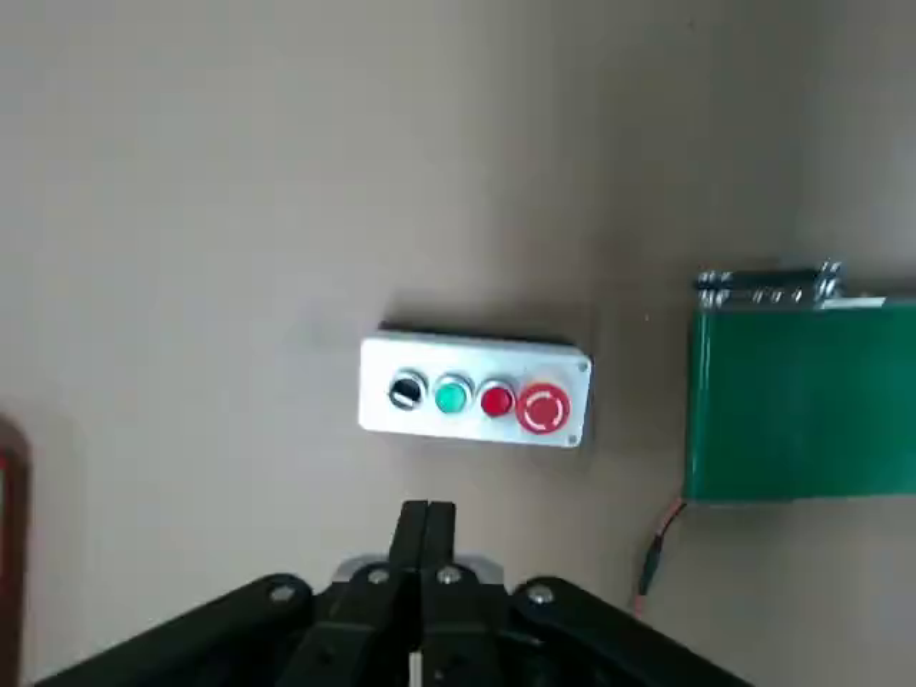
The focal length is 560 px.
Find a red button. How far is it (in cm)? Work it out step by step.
Pixel: (541, 411)
Edge pixels: (524, 426), (561, 389)
Size in pixels = √((561 - 524)² + (426 - 389)²) = 52 px
True size ≈ 3.8 cm
Distance from the camera = focal length · true size / size in pixels = 560 · 3.8 / 52 = 40.9 cm
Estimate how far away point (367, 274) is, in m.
0.463
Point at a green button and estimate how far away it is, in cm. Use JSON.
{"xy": [450, 394], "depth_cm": 40.3}
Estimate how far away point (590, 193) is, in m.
0.449
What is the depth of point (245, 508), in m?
0.508
